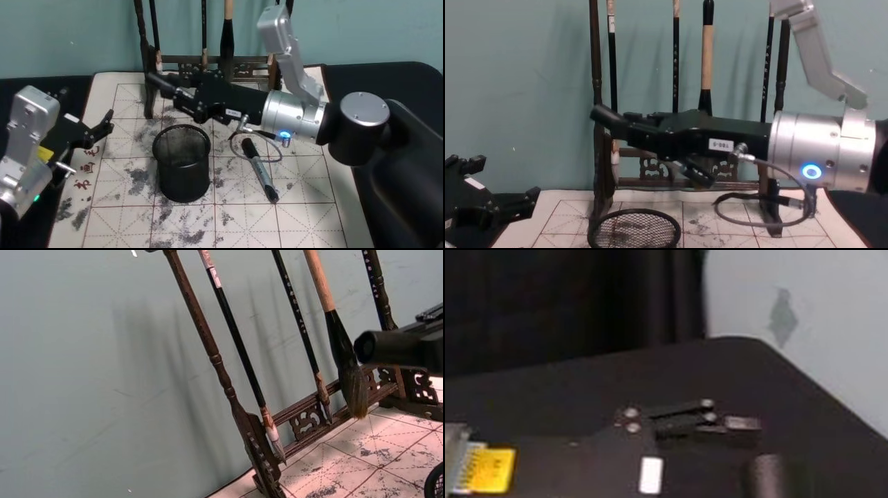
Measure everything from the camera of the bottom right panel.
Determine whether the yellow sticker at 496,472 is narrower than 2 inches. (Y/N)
Y

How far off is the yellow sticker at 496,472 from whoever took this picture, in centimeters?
30.8 centimeters

